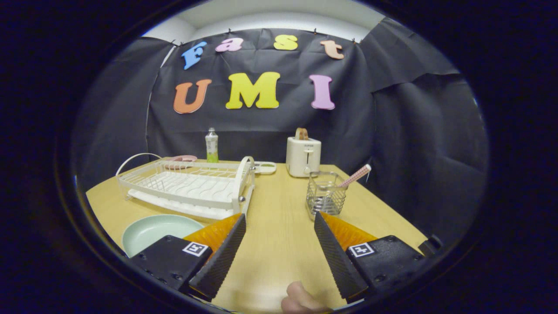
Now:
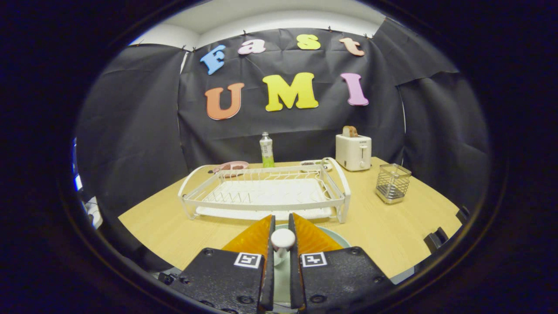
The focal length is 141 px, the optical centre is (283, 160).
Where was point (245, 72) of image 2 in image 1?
[216, 69]
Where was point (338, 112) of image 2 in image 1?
[299, 115]
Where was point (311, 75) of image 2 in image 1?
[277, 75]
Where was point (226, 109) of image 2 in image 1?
[190, 104]
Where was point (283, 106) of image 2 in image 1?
[242, 104]
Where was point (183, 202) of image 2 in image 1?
[119, 182]
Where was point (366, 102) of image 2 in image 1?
[332, 106]
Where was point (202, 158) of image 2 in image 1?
[163, 150]
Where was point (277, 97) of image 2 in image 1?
[238, 95]
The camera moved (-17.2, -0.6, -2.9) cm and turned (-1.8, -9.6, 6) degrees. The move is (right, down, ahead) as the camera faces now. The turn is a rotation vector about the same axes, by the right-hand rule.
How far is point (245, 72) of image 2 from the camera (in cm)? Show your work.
In image 1: (216, 69)
Lens distortion: too large to triangulate
Estimated depth: about 81.6 cm
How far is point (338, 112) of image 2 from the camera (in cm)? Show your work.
In image 1: (299, 115)
Lens distortion: too large to triangulate
Estimated depth: about 83.9 cm
